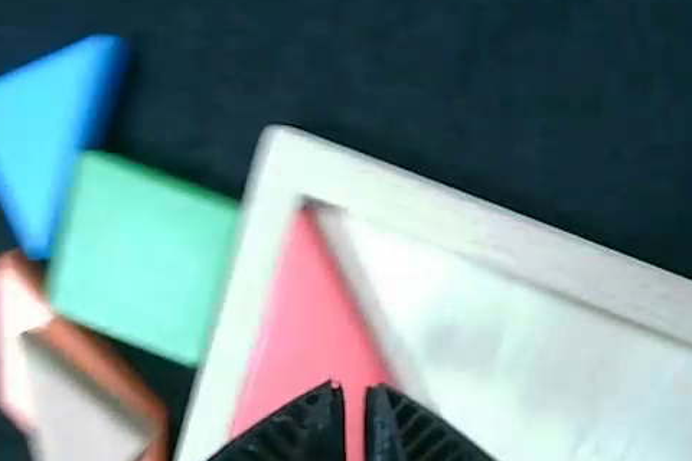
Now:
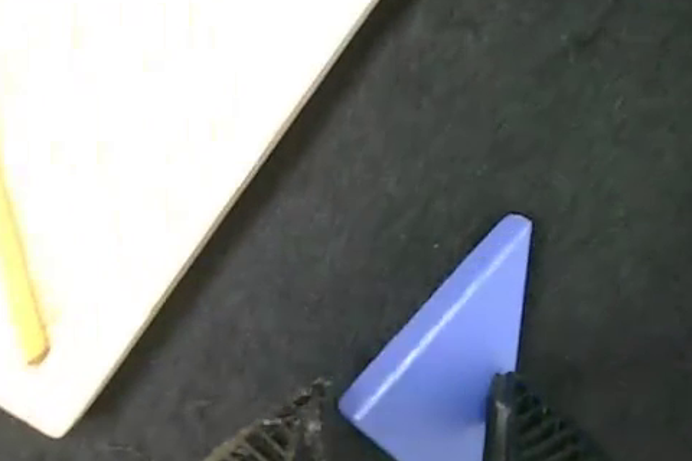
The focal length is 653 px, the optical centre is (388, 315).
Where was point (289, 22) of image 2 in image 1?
out of view
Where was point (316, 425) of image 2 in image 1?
on the gripper
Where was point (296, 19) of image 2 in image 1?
out of view
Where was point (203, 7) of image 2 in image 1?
out of view
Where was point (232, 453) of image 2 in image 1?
on the gripper
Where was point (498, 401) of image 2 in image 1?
on the gripper
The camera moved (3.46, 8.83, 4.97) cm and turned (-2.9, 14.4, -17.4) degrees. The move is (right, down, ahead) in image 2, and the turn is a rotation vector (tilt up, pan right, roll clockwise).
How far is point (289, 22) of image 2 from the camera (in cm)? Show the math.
In image 1: out of view, so can't triangulate
Depth by eye ≈ 10.9 cm
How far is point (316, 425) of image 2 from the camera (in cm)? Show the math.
In image 1: it moves with the camera, so can't triangulate
Depth by eye ≈ 11.8 cm
